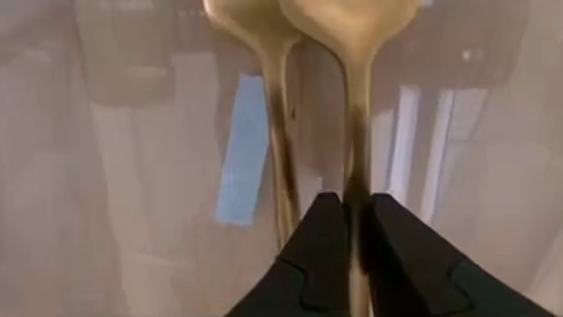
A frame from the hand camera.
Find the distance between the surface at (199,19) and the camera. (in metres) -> 0.11 meters
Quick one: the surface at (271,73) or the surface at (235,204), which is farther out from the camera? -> the surface at (235,204)
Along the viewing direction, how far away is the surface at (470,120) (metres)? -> 0.12 meters
